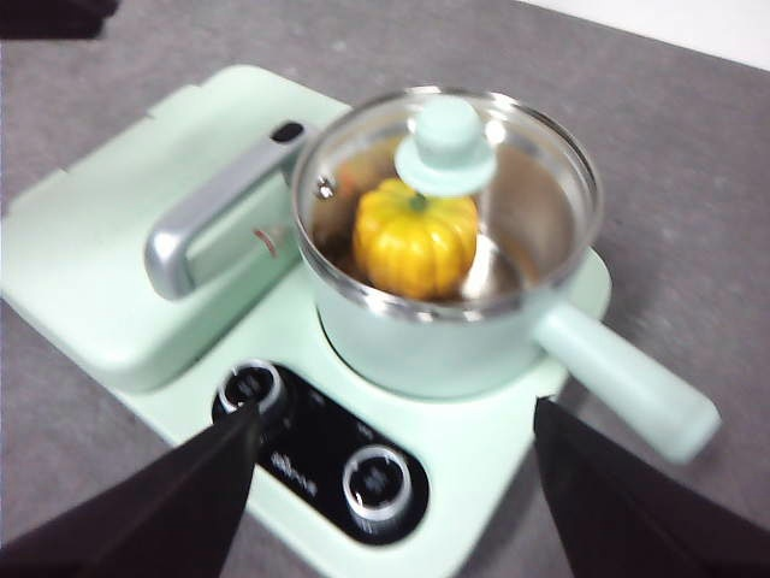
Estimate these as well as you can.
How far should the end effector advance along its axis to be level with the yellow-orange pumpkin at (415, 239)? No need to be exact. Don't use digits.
Twenty centimetres
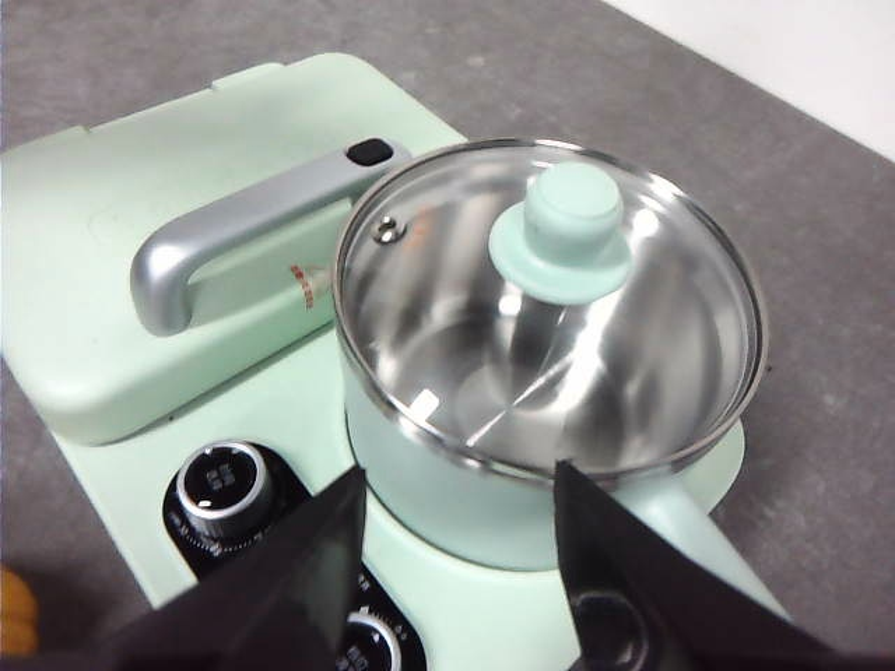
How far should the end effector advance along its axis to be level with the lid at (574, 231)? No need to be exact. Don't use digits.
Nine centimetres
